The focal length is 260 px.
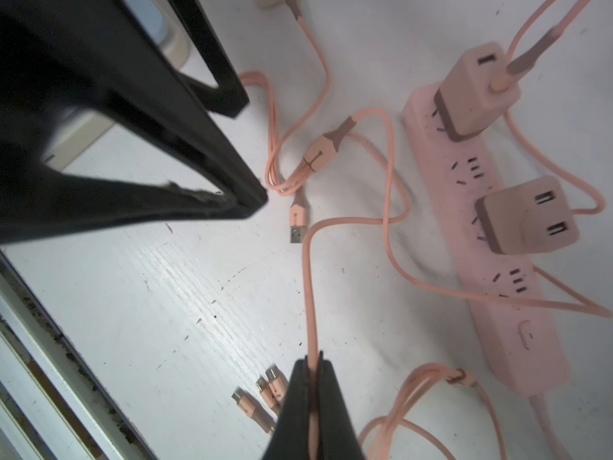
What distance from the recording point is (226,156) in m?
0.075

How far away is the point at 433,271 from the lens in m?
0.217

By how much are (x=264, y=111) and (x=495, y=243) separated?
21.0 centimetres

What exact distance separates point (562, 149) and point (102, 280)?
416mm

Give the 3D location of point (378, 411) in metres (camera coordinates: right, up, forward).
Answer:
(0.058, -0.136, 0.208)

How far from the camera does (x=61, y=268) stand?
0.224 metres

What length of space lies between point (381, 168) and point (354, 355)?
15.0 cm

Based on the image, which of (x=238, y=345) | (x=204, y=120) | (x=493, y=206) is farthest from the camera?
(x=238, y=345)

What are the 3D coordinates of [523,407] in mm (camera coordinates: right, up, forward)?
(176, -134, 206)

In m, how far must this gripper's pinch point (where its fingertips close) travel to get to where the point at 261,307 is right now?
0.129

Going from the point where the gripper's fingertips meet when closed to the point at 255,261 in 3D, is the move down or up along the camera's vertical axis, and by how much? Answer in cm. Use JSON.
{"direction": "up", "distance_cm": 2.5}

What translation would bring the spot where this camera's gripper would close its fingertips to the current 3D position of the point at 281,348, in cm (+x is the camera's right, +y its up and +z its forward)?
(-2.3, -4.1, 11.9)

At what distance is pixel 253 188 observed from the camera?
91mm

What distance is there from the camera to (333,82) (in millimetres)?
234

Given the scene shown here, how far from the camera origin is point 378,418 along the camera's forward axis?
0.207m

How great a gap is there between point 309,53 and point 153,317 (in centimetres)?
25.7

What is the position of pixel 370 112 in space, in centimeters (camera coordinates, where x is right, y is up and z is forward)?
(5.8, 9.8, 22.9)

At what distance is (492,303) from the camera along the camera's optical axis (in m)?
0.188

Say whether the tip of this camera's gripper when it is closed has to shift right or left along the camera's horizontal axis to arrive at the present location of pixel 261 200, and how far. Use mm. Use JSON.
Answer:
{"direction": "left", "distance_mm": 19}

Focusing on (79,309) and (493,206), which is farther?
(79,309)

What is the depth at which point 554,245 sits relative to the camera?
0.147 meters

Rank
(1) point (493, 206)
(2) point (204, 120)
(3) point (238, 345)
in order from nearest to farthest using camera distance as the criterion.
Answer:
(2) point (204, 120)
(1) point (493, 206)
(3) point (238, 345)

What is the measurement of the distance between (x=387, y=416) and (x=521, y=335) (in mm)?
115

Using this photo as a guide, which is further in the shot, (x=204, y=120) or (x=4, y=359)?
(x=4, y=359)

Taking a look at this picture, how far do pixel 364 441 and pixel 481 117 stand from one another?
0.785 ft

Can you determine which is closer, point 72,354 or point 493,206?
point 493,206

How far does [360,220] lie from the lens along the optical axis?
0.221 m
